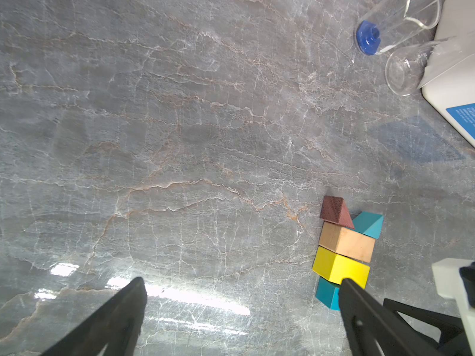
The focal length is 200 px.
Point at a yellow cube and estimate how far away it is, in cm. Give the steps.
Pixel: (334, 267)
Edges: (314, 259), (366, 281)
Apparent size = √((366 − 314)² + (281 − 259)²) = 56 px
Physical size ≈ 6.4 cm
Depth = focal length × physical size ÷ apparent size = 200 × 6.4 ÷ 56 = 22.9 cm
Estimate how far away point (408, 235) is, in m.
0.317
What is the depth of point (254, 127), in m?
0.219
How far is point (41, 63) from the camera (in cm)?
15.3
